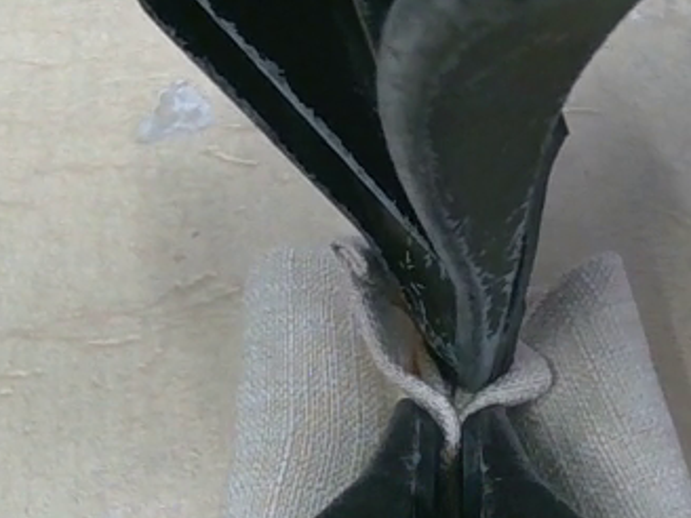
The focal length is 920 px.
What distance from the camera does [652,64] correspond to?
0.192m

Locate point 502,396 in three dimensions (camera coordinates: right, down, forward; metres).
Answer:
(0.025, 0.022, 0.140)

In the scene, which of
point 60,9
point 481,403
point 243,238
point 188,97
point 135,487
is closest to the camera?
point 481,403

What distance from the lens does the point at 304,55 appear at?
107mm

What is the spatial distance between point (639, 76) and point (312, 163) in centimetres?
9.3

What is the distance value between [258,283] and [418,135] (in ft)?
0.338

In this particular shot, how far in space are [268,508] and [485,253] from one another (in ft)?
0.214

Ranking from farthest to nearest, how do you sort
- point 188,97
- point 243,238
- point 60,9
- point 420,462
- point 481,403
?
point 60,9
point 188,97
point 243,238
point 481,403
point 420,462

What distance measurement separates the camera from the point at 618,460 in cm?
13.8

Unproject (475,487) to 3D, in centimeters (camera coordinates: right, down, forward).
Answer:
(1.5, 2.6, 10.2)

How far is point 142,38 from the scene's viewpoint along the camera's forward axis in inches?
9.17

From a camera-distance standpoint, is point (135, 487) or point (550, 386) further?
point (135, 487)

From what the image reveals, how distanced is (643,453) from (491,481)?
0.151 ft

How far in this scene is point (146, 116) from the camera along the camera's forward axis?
22.0 cm

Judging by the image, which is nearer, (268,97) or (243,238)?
(268,97)

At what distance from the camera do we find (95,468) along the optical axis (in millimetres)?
178

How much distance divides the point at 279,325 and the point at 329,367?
0.012 meters

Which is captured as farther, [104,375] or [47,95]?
[47,95]

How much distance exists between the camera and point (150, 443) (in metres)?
0.177

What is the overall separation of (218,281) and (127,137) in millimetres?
47

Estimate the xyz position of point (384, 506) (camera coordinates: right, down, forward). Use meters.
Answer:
(0.004, 0.026, 0.096)

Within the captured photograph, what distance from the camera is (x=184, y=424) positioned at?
17.8 cm

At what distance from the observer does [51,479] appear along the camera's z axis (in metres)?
0.179
